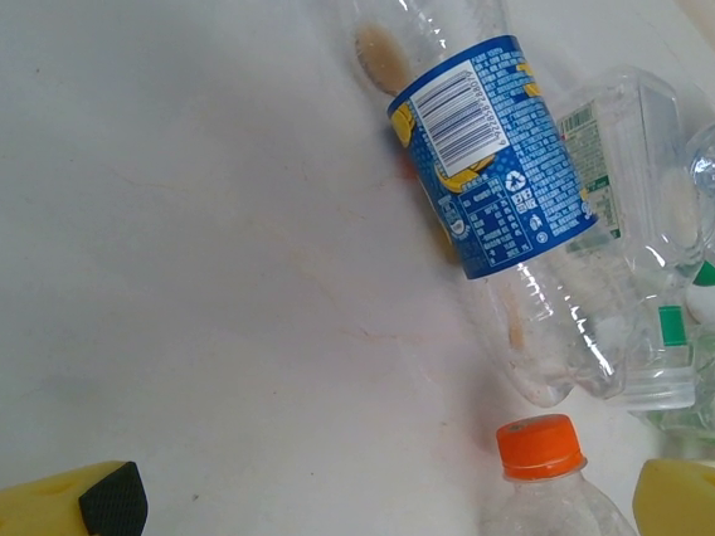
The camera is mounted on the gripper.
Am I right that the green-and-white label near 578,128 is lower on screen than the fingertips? no
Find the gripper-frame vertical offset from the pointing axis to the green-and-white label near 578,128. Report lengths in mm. up by 44 millimetres
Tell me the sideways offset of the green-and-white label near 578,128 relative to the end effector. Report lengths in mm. right by 94 millimetres
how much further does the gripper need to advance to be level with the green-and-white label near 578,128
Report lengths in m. 0.185 metres
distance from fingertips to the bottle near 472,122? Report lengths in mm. 130 millimetres
